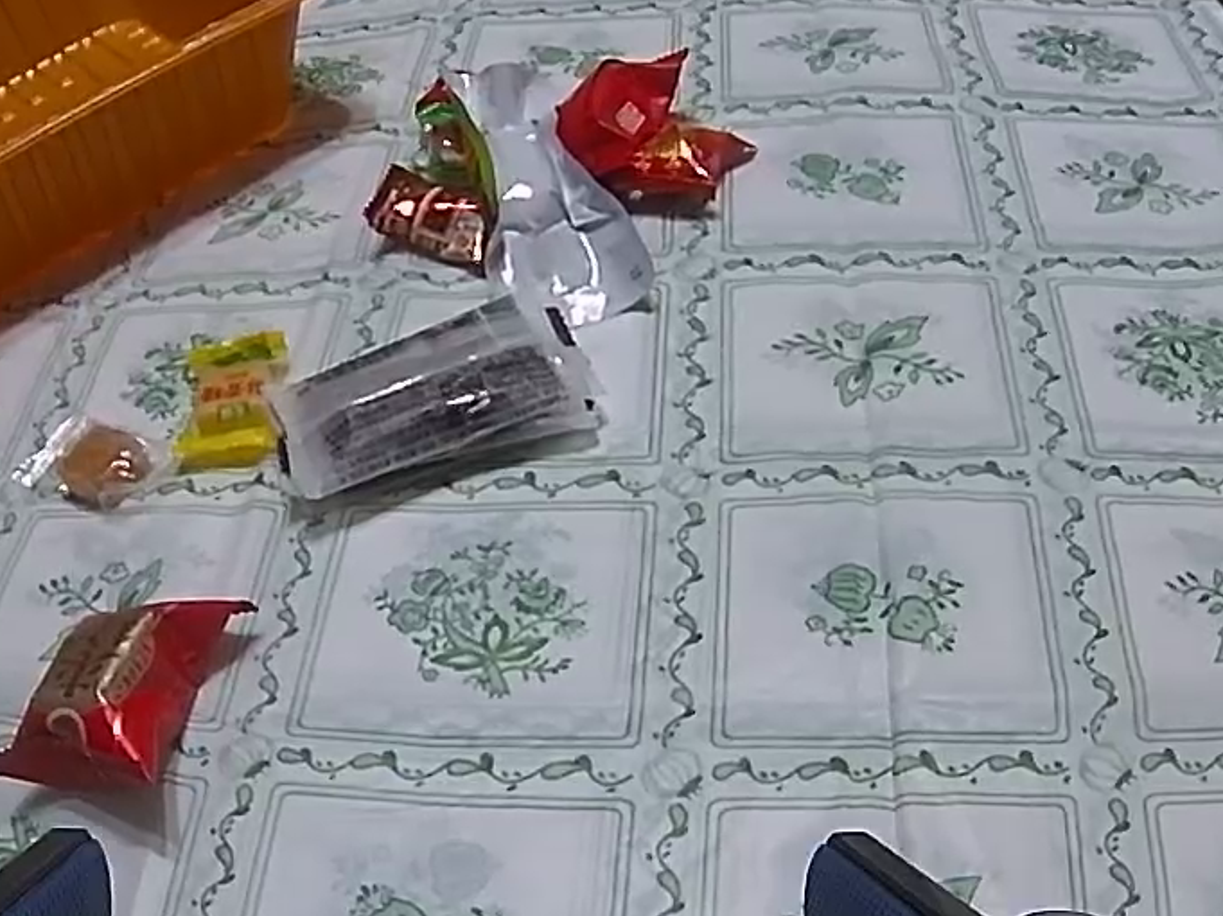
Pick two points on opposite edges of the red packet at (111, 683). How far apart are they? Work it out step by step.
True size: about 3.6 cm
Endpoints: (55, 653), (187, 723)
Apparent size = sqrt((187 - 55)^2 + (723 - 653)^2) = 149 px
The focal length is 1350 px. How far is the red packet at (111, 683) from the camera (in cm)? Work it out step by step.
Depth = focal length * true size / apparent size = 1350 * 3.6 / 149 = 32.6 cm
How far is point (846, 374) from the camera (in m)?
0.365
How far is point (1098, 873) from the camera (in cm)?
25.7
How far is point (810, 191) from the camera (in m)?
0.420
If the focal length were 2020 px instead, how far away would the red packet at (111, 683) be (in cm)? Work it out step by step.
Depth = focal length * true size / apparent size = 2020 * 3.6 / 149 = 48.8 cm
